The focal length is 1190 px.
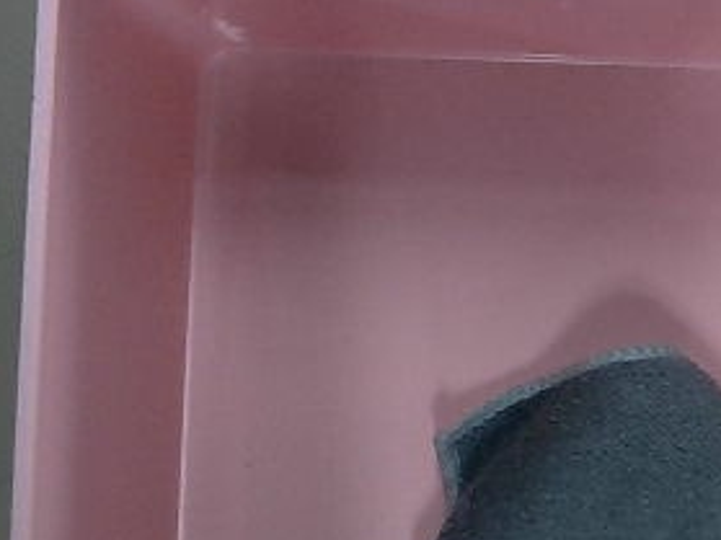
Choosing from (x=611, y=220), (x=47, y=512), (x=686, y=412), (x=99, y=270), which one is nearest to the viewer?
(x=47, y=512)

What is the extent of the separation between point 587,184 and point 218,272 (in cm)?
11.2

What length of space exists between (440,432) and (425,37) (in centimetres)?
11.5

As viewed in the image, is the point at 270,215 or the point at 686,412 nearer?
the point at 686,412

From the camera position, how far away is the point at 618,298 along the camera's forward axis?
349 mm

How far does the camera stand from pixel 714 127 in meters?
0.34

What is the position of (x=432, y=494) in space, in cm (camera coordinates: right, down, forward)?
(2.2, 6.6, 35.4)

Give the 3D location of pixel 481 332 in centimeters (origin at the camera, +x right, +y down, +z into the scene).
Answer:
(3.6, 1.8, 35.2)

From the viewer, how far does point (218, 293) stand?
0.36 m

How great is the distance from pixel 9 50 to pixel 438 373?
160 mm

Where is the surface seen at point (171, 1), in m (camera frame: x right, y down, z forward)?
(-0.048, -0.069, 0.309)

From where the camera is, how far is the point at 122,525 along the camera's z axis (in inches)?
12.32

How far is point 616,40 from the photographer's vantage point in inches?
12.85

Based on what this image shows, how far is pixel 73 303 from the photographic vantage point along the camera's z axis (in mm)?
277

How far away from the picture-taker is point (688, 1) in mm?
288

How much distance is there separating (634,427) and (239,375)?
116 millimetres

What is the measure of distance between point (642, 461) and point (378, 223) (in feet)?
0.34

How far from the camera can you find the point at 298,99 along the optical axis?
35.7 centimetres

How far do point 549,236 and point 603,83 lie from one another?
48mm

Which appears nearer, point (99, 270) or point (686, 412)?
point (99, 270)

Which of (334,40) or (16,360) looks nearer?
(334,40)

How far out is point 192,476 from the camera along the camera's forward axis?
35.9 cm

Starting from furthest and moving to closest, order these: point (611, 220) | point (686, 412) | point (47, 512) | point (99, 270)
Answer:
point (611, 220) > point (686, 412) > point (99, 270) > point (47, 512)
